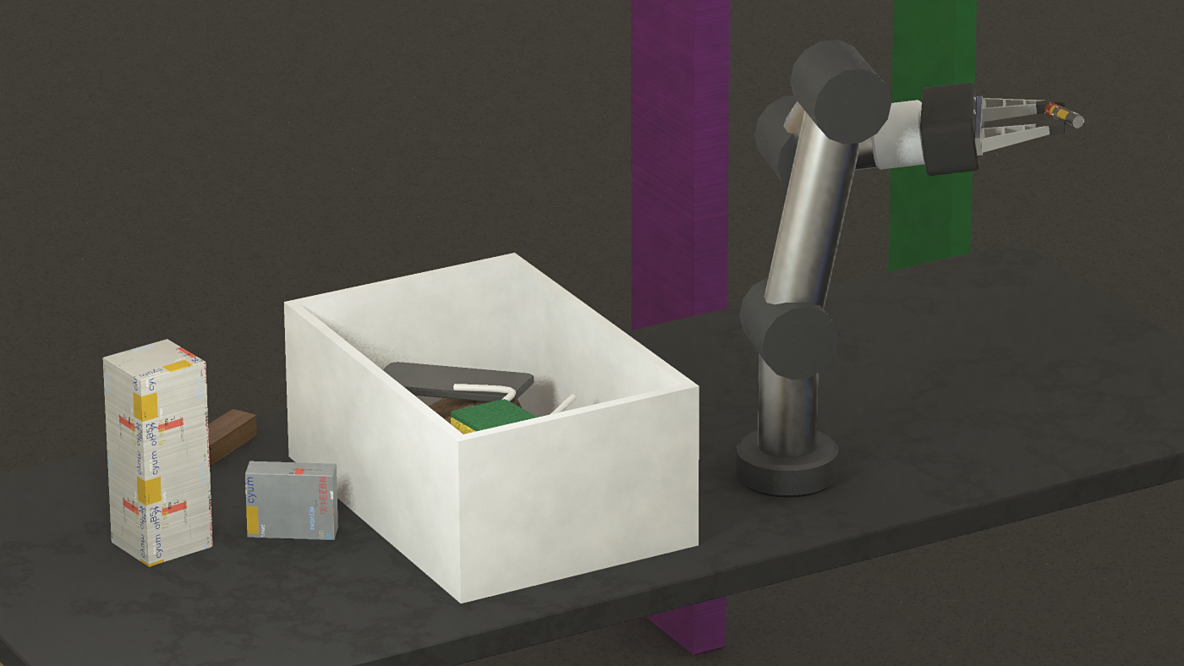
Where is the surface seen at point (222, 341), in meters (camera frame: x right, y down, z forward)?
(-0.547, 0.012, 7.728)

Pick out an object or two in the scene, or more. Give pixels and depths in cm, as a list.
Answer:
- battery (1064, 115): 513.4 cm
- box (292, 500): 508.7 cm

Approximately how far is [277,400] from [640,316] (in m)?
0.970

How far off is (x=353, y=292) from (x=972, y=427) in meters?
0.650

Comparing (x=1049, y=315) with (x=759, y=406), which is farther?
(x=1049, y=315)

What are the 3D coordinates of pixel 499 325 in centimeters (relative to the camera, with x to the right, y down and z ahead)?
(-9.5, -0.7, 533.3)

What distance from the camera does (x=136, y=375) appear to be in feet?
16.333

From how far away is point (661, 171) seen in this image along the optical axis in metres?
6.588

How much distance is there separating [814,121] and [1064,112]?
265 millimetres

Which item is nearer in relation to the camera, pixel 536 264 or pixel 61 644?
pixel 61 644

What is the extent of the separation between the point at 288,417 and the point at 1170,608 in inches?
77.98

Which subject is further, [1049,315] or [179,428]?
[1049,315]

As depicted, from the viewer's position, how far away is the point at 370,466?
510.1 cm

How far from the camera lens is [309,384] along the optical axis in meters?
5.194

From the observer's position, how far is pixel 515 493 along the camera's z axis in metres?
4.958

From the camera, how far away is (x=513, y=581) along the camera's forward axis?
4994 mm

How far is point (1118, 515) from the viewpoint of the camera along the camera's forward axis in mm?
7166

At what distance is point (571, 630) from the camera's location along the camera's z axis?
4.971 metres
